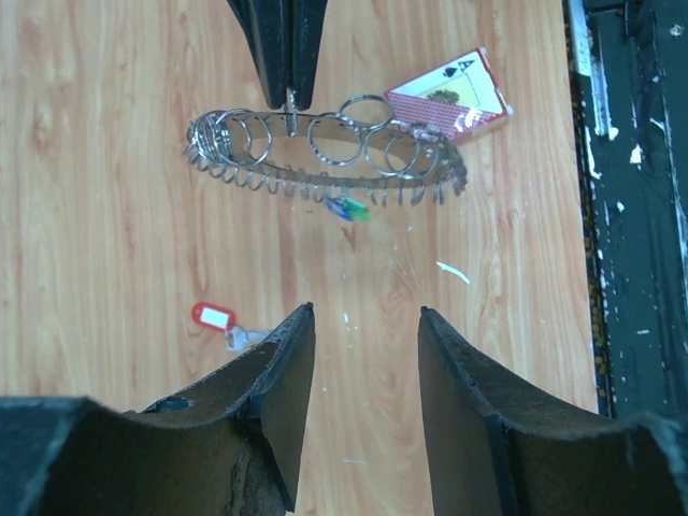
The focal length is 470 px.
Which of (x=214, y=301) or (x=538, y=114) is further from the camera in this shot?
(x=214, y=301)

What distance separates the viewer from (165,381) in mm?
481

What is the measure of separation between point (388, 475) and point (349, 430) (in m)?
0.053

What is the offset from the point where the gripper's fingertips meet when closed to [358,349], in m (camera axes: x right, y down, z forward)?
(0.007, 0.066, 0.279)

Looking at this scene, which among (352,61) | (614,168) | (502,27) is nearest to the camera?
(614,168)

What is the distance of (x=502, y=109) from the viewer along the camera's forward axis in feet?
1.254

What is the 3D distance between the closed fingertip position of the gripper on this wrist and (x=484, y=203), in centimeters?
28.8

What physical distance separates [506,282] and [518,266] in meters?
0.017

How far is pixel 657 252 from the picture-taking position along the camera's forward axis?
1.192 ft

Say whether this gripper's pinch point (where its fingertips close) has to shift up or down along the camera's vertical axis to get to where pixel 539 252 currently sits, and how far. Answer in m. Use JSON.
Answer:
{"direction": "up", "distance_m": 0.024}

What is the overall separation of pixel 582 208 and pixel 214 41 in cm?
39.4

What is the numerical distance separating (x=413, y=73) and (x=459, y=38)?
51 millimetres

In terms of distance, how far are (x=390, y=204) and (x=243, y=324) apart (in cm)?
18.4

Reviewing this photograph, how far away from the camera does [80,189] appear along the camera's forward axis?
51.9 centimetres

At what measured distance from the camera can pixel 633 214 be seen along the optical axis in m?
0.370

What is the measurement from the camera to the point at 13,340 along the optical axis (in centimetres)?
53.4

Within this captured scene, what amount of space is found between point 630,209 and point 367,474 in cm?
32.6

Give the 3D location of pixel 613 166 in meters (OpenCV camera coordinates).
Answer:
(0.226, -0.077, 0.377)

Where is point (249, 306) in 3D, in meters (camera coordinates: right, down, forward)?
(-0.091, 0.048, 0.459)

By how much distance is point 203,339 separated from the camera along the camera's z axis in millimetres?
471

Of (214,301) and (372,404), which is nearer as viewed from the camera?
(372,404)

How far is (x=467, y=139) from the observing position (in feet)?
1.325

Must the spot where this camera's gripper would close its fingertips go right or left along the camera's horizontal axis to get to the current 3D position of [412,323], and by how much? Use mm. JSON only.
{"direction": "right", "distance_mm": 55}

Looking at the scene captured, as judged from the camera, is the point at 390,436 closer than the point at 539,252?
No

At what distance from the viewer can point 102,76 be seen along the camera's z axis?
51.8cm

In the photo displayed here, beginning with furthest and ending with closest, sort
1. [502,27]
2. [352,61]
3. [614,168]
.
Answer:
[352,61], [502,27], [614,168]

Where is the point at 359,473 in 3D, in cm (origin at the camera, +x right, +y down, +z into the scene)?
(1.5, 19.8, 42.3)
